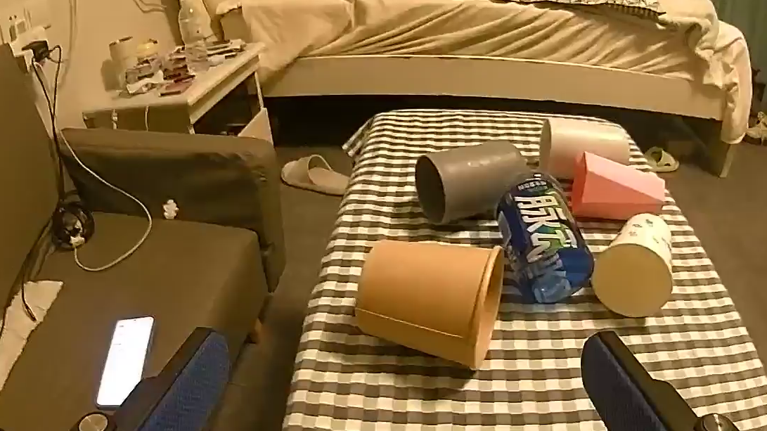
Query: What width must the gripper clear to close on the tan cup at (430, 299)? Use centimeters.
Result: 7.6 cm.
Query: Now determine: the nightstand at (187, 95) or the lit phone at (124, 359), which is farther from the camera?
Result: The nightstand.
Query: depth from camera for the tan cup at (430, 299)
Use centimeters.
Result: 27.3 cm.
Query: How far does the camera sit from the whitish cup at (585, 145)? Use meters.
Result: 0.458 m.
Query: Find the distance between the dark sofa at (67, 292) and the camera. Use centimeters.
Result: 61.2 cm.
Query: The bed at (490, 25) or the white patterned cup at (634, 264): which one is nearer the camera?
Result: The white patterned cup.
